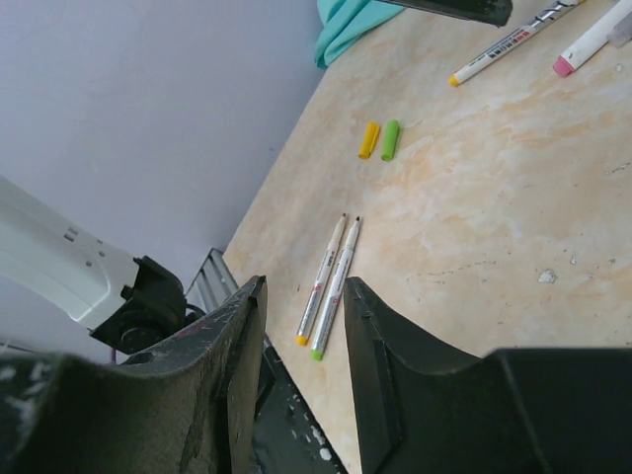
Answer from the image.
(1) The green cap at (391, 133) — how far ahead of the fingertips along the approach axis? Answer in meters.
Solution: 0.236 m
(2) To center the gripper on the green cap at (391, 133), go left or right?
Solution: right
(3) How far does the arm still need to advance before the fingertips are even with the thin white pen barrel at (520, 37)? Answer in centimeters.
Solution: 22.0 cm
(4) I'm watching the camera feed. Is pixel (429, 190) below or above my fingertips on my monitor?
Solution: above
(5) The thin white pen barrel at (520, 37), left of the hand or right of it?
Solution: right
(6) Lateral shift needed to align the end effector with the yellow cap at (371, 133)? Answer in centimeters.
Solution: right 6.3 cm
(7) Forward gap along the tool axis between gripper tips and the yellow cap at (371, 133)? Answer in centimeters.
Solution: 26.5 cm
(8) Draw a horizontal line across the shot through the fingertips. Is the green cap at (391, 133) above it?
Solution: yes
